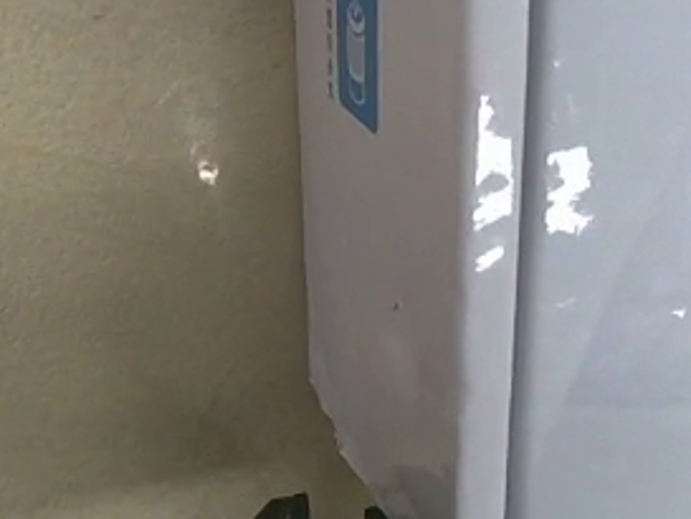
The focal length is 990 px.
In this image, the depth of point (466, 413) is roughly 3.9 in.
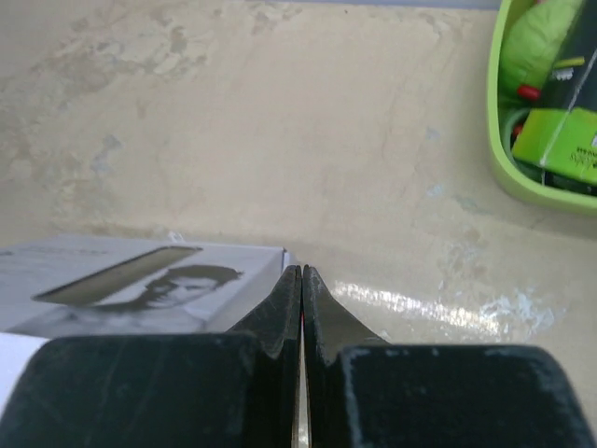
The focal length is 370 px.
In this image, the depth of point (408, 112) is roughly 17.1 in.
